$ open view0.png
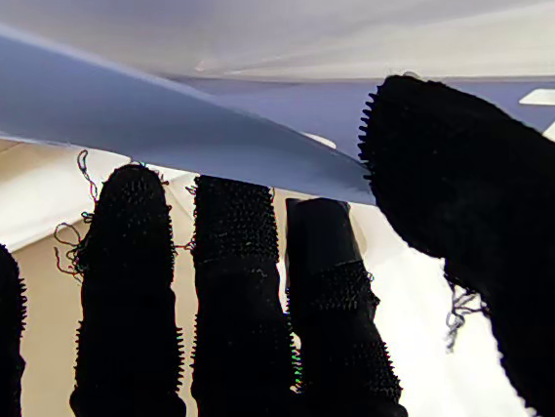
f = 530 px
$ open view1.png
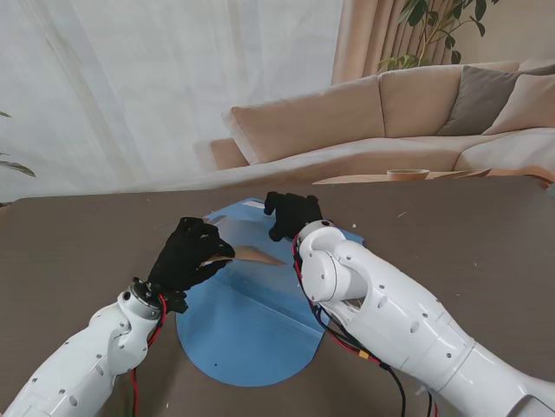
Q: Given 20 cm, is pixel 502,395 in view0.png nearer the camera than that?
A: No
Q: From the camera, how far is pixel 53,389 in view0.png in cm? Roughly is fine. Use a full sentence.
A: The estimated depth of pixel 53,389 in view0.png from the camera is 37 cm.
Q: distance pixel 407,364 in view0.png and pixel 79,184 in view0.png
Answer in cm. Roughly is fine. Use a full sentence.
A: The vector from pixel 407,364 in view0.png to pixel 79,184 in view0.png has a length of 28 cm.
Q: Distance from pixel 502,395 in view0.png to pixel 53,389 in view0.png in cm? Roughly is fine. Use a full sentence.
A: The distance separating pixel 53,389 in view0.png and pixel 502,395 in view0.png is roughly 33 cm.
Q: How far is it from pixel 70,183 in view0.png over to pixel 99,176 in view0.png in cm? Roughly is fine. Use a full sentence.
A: The straight-line distance between pixel 70,183 in view0.png and pixel 99,176 in view0.png is 2 cm.
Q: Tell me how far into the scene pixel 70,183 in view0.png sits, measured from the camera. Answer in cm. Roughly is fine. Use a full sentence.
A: Pixel 70,183 in view0.png lies at roughly 40 cm from the camera.
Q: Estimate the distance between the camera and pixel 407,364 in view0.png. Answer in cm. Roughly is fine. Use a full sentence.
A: The photo places pixel 407,364 in view0.png at a depth of 40 cm.
